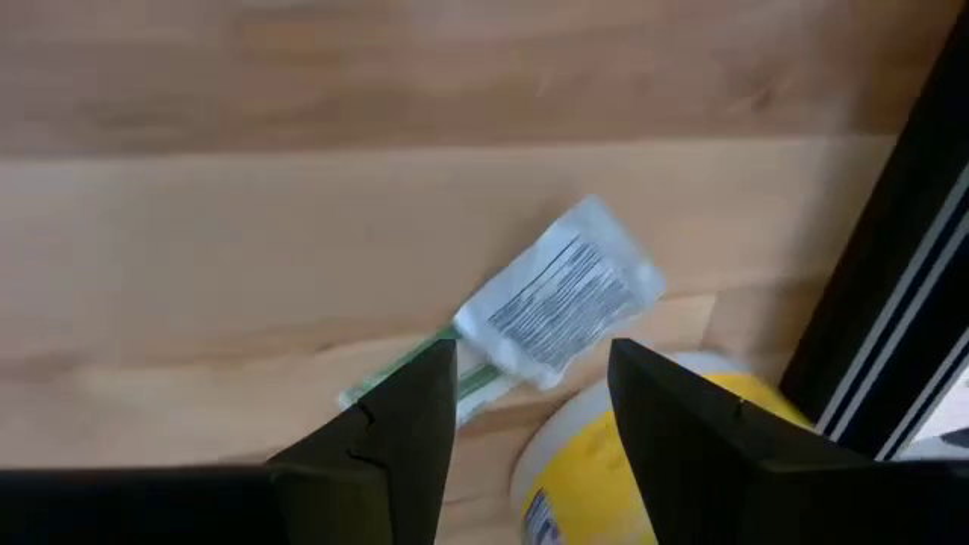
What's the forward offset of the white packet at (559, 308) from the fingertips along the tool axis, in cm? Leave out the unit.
3.9
